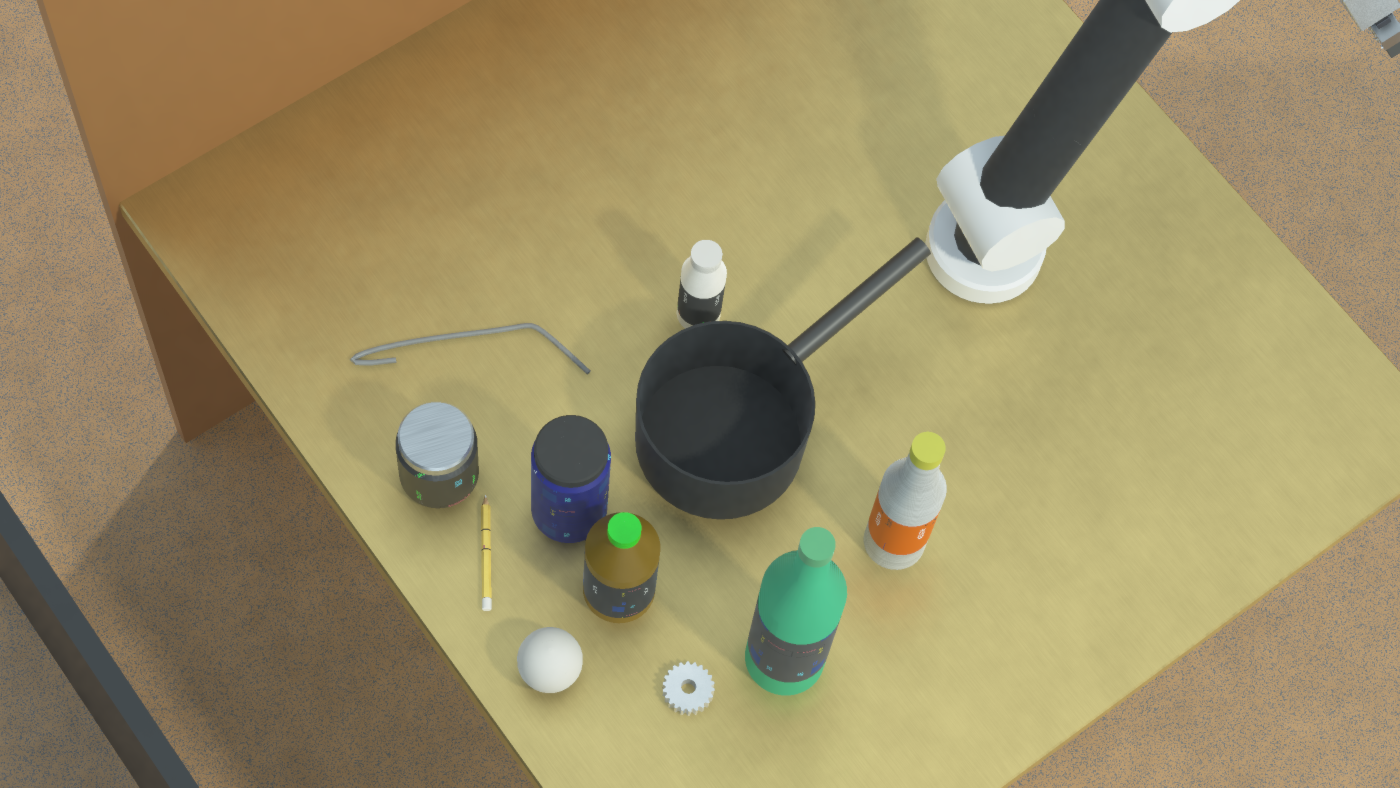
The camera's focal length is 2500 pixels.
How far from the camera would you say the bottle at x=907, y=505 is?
Somewhere near 2.27 m.
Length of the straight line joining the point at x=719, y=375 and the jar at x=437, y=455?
Somewhere around 0.31 m.
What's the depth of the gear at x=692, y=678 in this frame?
Roughly 2.34 m.
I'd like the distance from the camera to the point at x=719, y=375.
The depth is 2.48 m.
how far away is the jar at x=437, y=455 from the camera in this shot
Around 2.32 m.
